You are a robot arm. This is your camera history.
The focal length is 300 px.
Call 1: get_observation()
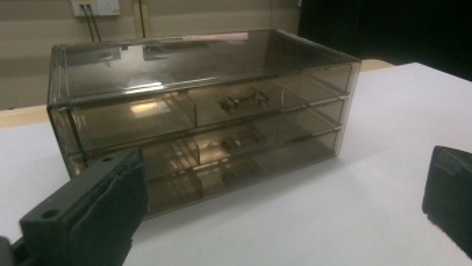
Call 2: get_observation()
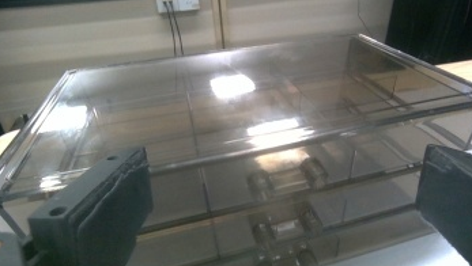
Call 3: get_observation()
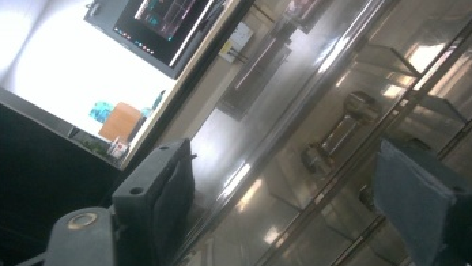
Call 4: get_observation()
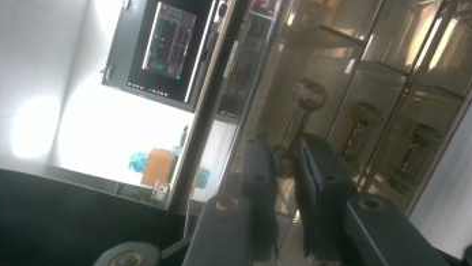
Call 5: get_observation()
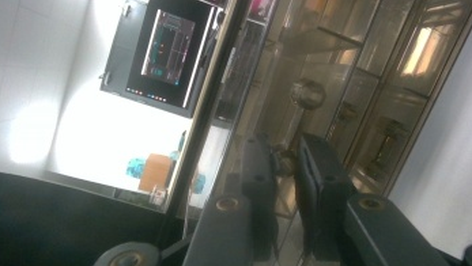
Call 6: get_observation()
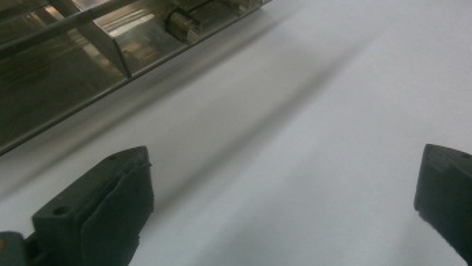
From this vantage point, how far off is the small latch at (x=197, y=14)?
8.6 inches or so.
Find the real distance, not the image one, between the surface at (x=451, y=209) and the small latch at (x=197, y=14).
Estimated: 7.9 inches.
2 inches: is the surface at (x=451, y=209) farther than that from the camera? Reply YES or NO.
YES
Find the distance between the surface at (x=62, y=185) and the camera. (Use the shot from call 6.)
Roughly 6.5 inches from the viewpoint.
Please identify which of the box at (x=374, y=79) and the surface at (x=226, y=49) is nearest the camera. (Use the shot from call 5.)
The box at (x=374, y=79), I think.
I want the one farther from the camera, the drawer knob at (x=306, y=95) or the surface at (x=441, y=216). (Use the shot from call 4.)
The surface at (x=441, y=216) is further.
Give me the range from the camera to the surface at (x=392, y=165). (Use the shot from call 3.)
Approximately 3.1 inches.
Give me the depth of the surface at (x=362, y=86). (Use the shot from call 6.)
About 7.9 inches from the camera.
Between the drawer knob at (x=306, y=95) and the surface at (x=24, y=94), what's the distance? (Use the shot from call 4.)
roughly 154.5 inches
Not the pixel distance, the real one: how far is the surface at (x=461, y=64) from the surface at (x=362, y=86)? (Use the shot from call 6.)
Approximately 3.3 inches.
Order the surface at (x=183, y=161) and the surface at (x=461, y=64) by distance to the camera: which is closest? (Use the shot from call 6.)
The surface at (x=183, y=161), by the look of it.
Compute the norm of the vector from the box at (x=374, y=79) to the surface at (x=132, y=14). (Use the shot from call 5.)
Just about 174.5 inches.
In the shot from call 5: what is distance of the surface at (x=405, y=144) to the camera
Approximately 6.5 inches.
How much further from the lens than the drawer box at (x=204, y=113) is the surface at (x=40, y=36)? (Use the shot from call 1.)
Looks like 38.8 inches.
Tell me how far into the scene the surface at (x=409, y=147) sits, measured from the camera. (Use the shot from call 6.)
The camera is 6.7 inches from the surface at (x=409, y=147).
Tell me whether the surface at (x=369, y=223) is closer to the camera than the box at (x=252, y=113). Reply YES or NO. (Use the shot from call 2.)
YES
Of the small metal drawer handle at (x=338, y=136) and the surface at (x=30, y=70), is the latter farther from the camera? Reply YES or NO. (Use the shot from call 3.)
YES
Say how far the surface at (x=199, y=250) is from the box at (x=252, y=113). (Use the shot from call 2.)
My estimate is 5.7 inches.
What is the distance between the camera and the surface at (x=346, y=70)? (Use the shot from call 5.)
About 5.2 inches from the camera.
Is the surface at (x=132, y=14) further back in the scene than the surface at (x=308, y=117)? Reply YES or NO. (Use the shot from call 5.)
YES
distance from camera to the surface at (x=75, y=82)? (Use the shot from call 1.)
The surface at (x=75, y=82) sits about 8.1 inches away.
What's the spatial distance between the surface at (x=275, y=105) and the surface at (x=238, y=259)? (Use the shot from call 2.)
About 5.8 inches, straight-line.
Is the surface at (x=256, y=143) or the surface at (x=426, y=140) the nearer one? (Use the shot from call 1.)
Pretty sure it's the surface at (x=256, y=143).
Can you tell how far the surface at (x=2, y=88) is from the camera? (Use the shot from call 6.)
Close to 6.3 inches.
